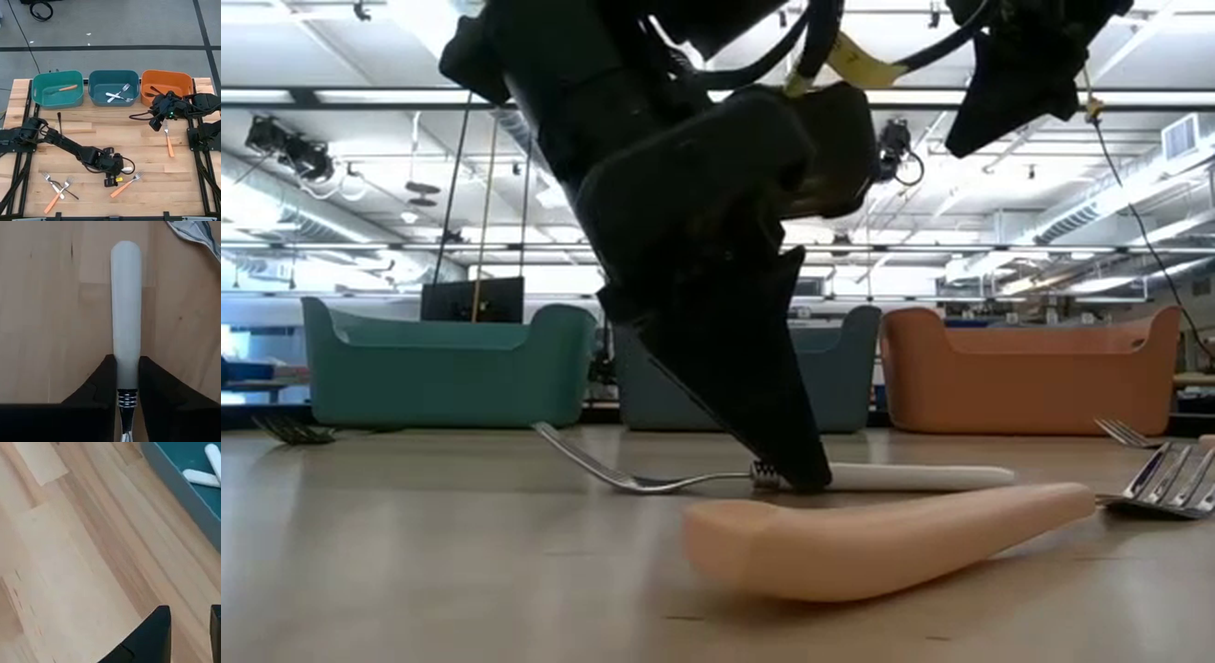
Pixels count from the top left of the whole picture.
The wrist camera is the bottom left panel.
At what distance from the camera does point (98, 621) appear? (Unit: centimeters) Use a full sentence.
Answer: Point (98, 621) is at a depth of 33.5 centimeters.
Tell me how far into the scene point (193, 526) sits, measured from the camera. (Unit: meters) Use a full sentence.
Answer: Point (193, 526) appears at a camera distance of 0.371 meters.
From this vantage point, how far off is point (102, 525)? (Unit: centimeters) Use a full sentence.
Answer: Looking through the camera, point (102, 525) is about 38.7 centimeters away.
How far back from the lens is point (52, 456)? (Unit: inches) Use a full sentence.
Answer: The z-distance from the camera to point (52, 456) is 17.5 inches.
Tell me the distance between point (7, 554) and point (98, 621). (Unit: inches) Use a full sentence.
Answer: The real-world distance between point (7, 554) and point (98, 621) is approximately 5.4 inches.
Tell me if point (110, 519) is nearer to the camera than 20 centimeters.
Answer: No.
